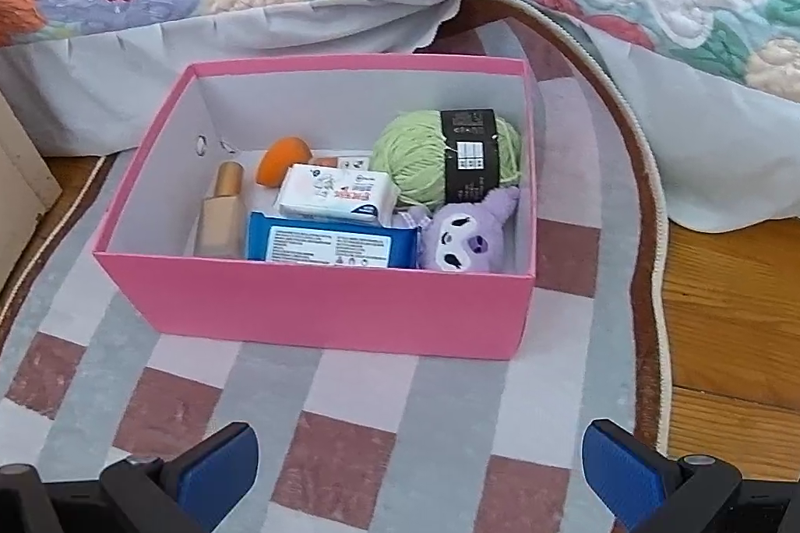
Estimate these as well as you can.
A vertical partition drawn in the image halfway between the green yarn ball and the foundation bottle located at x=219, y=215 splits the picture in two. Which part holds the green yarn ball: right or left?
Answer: Right
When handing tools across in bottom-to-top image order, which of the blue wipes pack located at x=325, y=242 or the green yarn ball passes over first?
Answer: The blue wipes pack
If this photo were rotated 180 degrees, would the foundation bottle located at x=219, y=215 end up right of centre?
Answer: Yes
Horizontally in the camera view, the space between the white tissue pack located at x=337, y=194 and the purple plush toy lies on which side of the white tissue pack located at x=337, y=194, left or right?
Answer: Right
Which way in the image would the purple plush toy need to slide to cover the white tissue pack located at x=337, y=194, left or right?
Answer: Left
